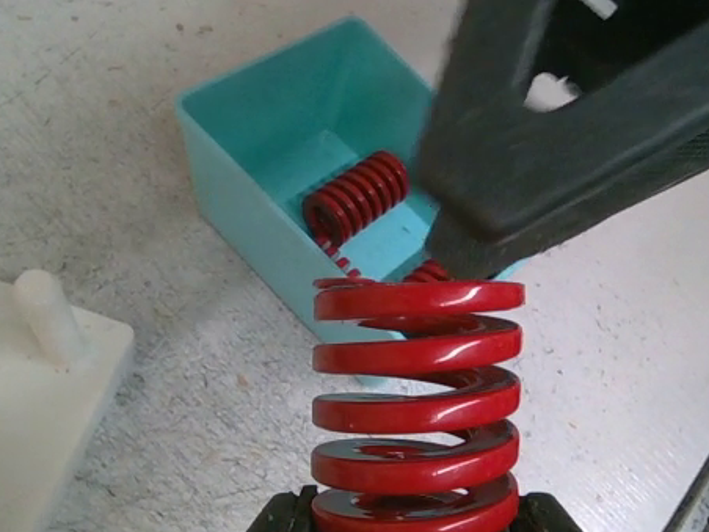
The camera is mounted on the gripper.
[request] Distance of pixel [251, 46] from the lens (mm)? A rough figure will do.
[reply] Around 383 mm.
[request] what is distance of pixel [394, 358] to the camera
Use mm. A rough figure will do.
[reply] Approximately 82 mm.
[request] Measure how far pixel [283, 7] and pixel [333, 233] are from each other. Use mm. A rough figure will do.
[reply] Around 181 mm.
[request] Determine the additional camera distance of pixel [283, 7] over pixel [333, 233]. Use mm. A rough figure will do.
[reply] Roughly 99 mm.
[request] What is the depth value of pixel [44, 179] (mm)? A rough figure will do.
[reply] Roughly 309 mm.
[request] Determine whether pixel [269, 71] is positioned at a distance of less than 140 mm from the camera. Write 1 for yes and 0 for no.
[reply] 0
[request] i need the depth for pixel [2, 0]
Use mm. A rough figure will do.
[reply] Estimated at 357 mm.
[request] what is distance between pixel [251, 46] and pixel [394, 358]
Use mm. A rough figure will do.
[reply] Around 339 mm.
